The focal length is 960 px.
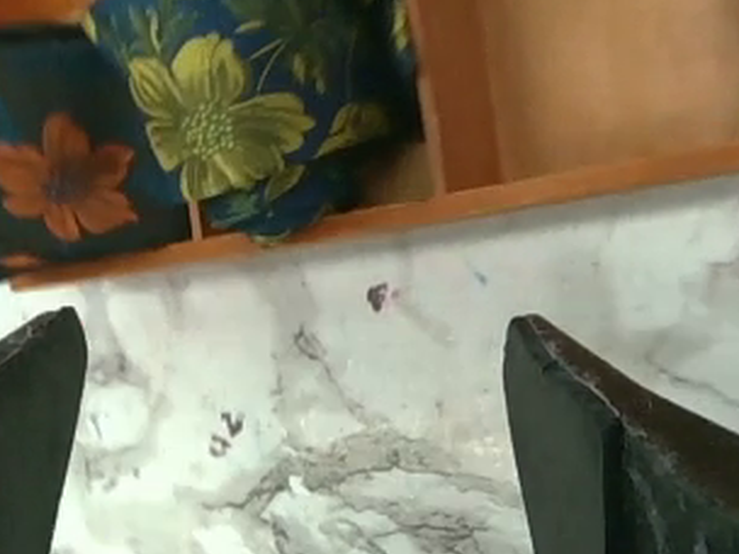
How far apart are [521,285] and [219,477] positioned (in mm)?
141

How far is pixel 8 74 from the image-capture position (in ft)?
0.92

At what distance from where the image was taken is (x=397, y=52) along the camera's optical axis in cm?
26.4

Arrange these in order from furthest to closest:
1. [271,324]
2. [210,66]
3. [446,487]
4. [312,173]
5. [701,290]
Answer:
[271,324] > [446,487] > [701,290] > [312,173] > [210,66]

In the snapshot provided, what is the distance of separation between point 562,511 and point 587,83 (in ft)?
0.62

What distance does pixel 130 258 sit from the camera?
30.3 cm

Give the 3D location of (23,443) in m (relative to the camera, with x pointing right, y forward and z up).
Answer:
(-0.044, 0.120, -0.021)

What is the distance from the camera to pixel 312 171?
0.25m

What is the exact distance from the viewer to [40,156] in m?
0.29

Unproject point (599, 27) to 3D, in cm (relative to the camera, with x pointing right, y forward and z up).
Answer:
(6.6, 27.4, 7.2)

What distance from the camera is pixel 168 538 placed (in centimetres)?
37.5

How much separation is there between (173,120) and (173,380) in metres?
0.16

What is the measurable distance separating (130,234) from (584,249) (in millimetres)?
139

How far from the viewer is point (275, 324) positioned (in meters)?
0.34

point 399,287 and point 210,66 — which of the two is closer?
point 210,66

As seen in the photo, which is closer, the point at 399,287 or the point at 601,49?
the point at 601,49

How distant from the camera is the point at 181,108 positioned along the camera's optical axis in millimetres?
231

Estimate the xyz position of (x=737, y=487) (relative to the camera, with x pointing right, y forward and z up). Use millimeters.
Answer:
(30, 81, -17)

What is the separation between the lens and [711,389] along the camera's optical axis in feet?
0.90

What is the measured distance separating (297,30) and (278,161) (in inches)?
1.40

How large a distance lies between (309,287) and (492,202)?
103 millimetres

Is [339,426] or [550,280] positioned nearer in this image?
[550,280]

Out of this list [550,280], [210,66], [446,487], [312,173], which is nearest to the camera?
[210,66]
